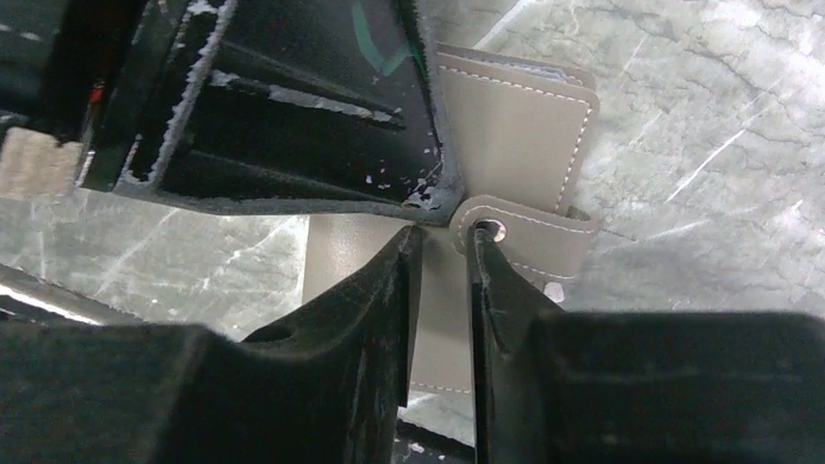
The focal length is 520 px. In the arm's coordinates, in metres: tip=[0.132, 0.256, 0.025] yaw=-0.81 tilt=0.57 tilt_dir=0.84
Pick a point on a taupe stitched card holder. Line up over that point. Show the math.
Taupe stitched card holder: at (521, 104)
Going straight down, the gripper lands at: (444, 229)
Error right in the picture ≈ 0.022 m
Error up in the picture ≈ 0.039 m
Picture right, in the arm's axes = (cos(yaw), sin(yaw)) = (cos(-0.81), sin(-0.81)) = (0.689, -0.724)
Picture up, in the arm's axes = (-sin(yaw), cos(yaw)) = (0.724, 0.689)
Move = error right × picture right + error up × picture up = 0.022 × (0.689, -0.724) + 0.039 × (0.724, 0.689) = (0.043, 0.011) m
Goal = tip + move = (0.132, 0.256) + (0.043, 0.011) = (0.175, 0.267) m
Length of the move = √(0.043² + 0.011²) = 0.044 m
Lined up already (within 0.02 m)? 0.044 ≥ 0.02, so no
